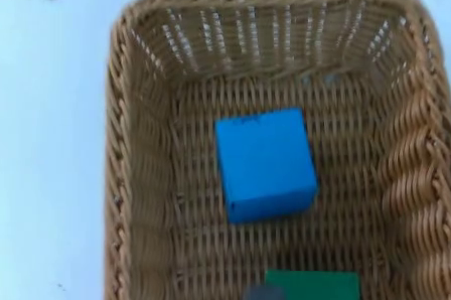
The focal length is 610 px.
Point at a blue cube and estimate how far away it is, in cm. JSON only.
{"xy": [267, 171], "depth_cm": 33.7}
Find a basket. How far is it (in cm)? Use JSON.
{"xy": [347, 53], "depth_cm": 40.4}
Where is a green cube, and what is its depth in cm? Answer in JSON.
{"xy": [323, 298], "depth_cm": 31.6}
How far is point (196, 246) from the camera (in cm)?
37.8
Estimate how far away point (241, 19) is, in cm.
37.9
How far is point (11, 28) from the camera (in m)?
0.435
